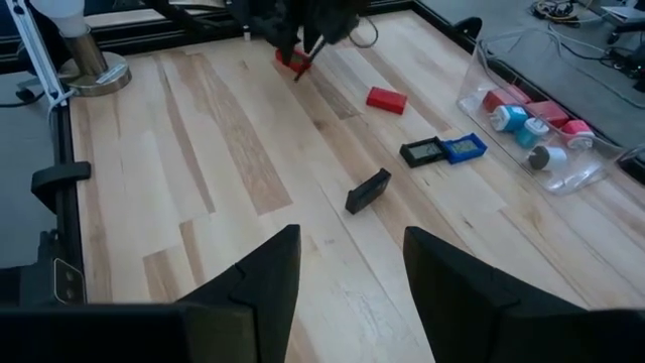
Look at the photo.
From where the camera is, is the point at (93,221) the more distant one compared to the point at (159,97)? -> No
Does the point at (519,191) fall at a range of less than 200 mm from the camera? -> No
Between the point at (290,251) and the point at (575,161), which is at greater depth? -> point at (575,161)
From where the camera stands, is the point at (250,244) or the point at (521,141) closer? -> point at (250,244)
